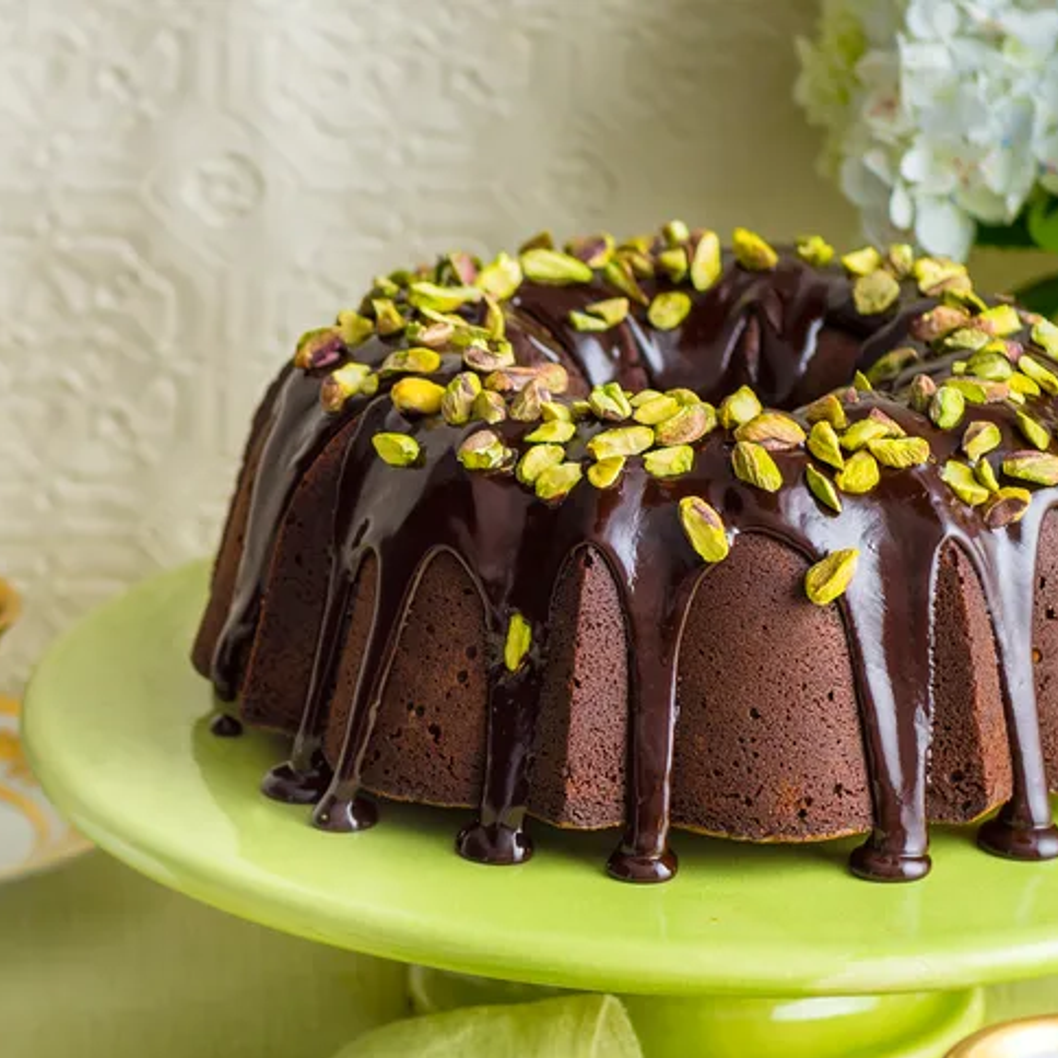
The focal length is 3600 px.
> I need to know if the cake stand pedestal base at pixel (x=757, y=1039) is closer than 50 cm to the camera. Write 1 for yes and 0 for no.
0
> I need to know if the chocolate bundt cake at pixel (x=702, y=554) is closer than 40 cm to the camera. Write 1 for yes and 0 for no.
0
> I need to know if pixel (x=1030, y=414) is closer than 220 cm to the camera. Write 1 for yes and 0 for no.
1
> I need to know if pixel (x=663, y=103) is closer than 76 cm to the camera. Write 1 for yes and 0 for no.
0
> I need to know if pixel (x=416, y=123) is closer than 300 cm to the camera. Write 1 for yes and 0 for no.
1
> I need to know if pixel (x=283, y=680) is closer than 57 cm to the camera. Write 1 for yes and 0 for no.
0
